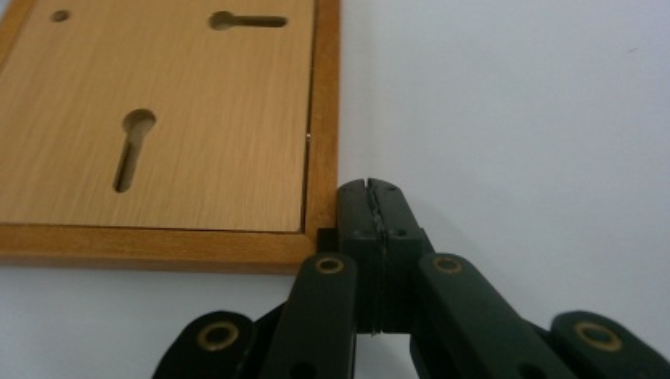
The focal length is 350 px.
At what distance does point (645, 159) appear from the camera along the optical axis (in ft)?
0.42

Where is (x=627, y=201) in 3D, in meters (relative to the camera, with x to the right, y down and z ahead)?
(0.104, 0.004, 0.122)

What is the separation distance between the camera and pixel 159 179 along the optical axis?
0.09m

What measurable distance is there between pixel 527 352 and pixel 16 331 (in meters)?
0.14

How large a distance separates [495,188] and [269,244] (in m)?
0.08

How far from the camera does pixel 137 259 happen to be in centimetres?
9.7

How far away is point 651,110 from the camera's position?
0.14m

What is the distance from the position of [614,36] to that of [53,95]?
0.704 ft

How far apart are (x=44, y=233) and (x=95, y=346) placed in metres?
0.04

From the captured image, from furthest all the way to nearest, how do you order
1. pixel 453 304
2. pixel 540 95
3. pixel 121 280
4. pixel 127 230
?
pixel 540 95 → pixel 121 280 → pixel 127 230 → pixel 453 304

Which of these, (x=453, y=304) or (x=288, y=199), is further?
(x=288, y=199)

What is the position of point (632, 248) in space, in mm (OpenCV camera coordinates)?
(100, 20, 116)

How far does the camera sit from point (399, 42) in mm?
149

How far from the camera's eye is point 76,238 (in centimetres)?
9.3

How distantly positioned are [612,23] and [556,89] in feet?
0.17

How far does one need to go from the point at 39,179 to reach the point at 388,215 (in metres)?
0.09

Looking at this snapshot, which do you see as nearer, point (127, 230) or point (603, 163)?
point (127, 230)

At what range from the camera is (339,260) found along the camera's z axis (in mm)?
69

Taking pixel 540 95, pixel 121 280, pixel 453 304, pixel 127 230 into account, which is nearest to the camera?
pixel 453 304

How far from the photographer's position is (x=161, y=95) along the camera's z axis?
99 mm

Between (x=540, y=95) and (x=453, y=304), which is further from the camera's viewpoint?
(x=540, y=95)

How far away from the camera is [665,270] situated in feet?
0.37

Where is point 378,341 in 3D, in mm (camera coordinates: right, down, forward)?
(13, 46, 105)
